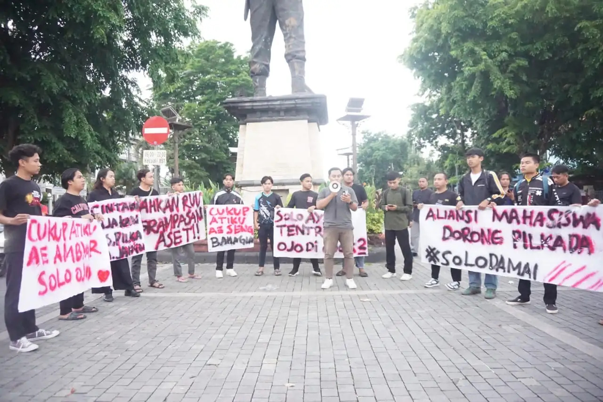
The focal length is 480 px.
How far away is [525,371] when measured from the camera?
400 centimetres

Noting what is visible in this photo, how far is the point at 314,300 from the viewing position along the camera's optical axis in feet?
22.6

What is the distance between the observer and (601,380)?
12.4 ft

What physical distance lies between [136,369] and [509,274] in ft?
16.2

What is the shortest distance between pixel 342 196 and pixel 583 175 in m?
23.8

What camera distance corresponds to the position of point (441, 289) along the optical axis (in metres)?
7.71

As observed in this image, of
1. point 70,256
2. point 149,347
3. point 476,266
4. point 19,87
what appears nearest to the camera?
point 149,347

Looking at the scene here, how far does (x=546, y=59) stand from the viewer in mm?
22438

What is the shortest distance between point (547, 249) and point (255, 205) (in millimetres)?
5112

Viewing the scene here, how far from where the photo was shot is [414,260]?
1132 cm

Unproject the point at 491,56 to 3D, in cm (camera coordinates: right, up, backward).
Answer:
(884, 674, -2253)

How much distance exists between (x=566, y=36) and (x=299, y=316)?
69.4ft

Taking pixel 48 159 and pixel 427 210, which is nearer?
pixel 427 210

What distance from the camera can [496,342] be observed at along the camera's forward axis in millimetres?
4816

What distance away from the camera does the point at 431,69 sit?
25875mm

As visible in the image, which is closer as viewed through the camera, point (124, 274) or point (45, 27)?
point (124, 274)

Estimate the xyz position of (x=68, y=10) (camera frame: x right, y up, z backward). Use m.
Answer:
(-6.14, 5.01, -12.72)

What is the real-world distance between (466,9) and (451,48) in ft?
6.24

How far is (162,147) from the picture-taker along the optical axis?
114ft

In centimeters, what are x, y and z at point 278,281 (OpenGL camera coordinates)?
(-41, -142, -856)

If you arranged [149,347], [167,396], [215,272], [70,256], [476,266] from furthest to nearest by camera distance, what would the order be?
1. [215,272]
2. [476,266]
3. [70,256]
4. [149,347]
5. [167,396]

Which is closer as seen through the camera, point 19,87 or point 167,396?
point 167,396

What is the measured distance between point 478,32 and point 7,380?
24.2 metres
